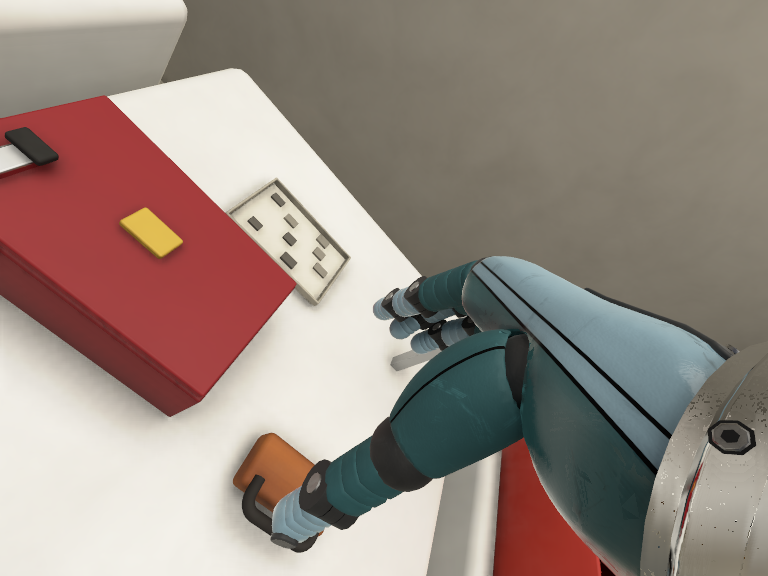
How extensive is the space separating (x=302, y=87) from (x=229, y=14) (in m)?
0.324

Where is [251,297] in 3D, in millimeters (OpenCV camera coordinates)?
(-114, 8, 310)

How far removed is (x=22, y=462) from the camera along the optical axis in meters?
0.229

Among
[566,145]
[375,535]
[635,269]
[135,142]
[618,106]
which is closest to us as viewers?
[135,142]

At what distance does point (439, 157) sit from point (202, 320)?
47.01 inches

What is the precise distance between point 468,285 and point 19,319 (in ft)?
1.047

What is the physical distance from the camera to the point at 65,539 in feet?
0.750

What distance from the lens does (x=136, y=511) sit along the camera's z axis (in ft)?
0.846

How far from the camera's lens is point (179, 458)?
0.946 feet

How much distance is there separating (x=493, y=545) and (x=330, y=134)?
1.342 m

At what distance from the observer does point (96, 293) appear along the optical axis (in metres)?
0.231

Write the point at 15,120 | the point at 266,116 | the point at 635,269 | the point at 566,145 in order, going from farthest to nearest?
the point at 635,269 → the point at 566,145 → the point at 266,116 → the point at 15,120

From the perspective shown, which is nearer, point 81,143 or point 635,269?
point 81,143

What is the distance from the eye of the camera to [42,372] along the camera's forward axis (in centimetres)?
25.2

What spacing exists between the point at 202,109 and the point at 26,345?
32.9 cm

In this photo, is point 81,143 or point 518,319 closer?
point 518,319

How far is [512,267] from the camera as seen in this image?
102mm

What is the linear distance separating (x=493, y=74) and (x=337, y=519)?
1.281 meters

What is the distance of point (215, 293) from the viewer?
288 mm

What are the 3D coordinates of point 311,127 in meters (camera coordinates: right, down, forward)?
(-0.280, -0.620, 1.386)

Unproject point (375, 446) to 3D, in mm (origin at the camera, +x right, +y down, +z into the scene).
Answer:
(-2, 40, 92)

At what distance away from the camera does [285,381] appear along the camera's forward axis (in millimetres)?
381

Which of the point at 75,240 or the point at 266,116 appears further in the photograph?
the point at 266,116
